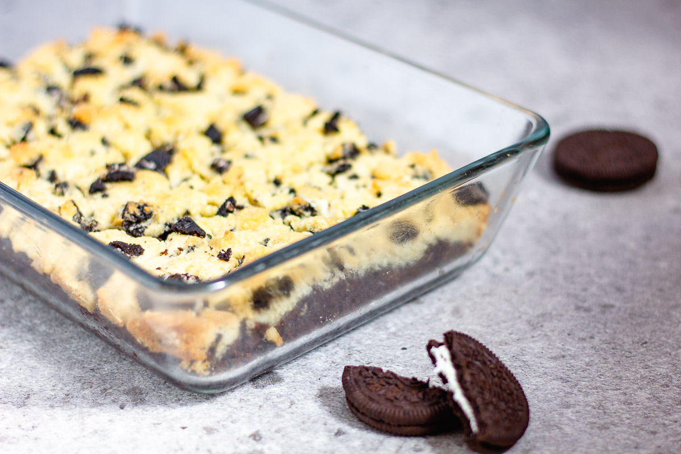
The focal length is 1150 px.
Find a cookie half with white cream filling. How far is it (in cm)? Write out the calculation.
Location: (480, 389)
Opposite edges: (445, 333), (516, 441)
Size in the image = √((516 - 445)² + (441 - 333)²) = 129 px
True size ≈ 4.3 cm
Distance = focal length · true size / size in the image = 1150 · 4.3 / 129 = 38.3 cm
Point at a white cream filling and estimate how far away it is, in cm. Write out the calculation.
Location: (453, 382)
Opposite edges: (436, 347), (476, 432)
Size in the image = √((476 - 436)² + (432 - 347)²) = 94 px
True size ≈ 3.2 cm
Distance = focal length · true size / size in the image = 1150 · 3.2 / 94 = 39.1 cm
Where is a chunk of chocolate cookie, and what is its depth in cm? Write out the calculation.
Location: (395, 402)
Opposite edges: (343, 383), (457, 424)
Size in the image = √((457 - 343)² + (424 - 383)²) = 121 px
True size ≈ 4.2 cm
Distance = focal length · true size / size in the image = 1150 · 4.2 / 121 = 39.9 cm
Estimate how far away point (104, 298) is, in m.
0.408
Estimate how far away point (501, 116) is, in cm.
50.4
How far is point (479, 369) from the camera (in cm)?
39.0
